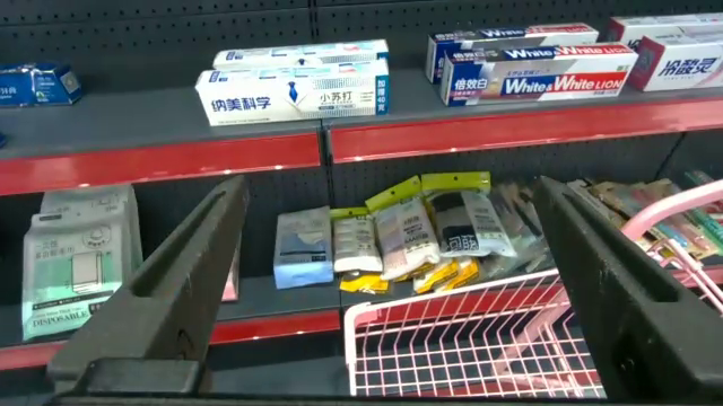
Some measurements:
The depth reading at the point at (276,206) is 0.896 m.
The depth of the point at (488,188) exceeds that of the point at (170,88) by 0.318 m.
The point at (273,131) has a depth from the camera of 0.429 m.
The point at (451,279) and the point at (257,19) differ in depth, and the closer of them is the point at (257,19).
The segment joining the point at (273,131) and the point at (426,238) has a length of 0.432 m.
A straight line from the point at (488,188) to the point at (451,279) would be 0.240 m long.
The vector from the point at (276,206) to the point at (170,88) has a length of 0.412 m.
